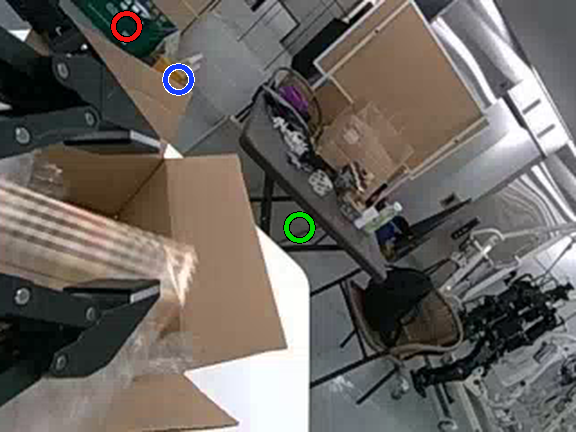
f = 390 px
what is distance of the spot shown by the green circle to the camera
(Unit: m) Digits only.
2.27
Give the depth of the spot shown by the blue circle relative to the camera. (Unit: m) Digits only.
2.83
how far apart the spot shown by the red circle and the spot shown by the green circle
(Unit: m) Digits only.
1.77
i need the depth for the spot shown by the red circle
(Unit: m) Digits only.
2.64
